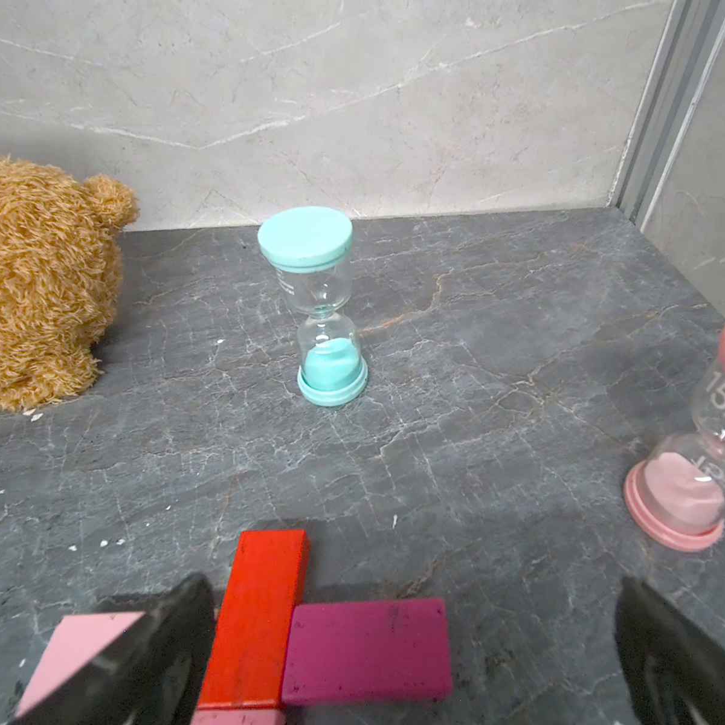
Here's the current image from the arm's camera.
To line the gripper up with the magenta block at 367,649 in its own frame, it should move 2 centimetres left and 7 centimetres down.
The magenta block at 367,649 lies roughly 8 centimetres from the fingertips.
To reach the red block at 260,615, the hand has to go left.
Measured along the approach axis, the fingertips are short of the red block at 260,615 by 4 centimetres.
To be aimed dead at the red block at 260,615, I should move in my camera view down.
